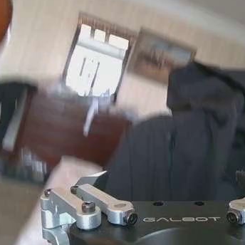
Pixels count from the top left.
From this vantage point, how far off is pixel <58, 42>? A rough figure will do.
about 3.5 metres

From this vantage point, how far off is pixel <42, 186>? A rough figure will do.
about 2.9 metres

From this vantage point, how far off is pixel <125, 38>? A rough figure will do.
about 3.5 metres

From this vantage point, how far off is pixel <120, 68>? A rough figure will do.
about 3.6 metres

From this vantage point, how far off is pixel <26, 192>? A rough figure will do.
about 2.7 metres

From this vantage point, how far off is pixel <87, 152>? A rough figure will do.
about 3.2 metres

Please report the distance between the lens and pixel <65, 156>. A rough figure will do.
about 3.2 metres

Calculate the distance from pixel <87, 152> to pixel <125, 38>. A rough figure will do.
about 1.5 metres

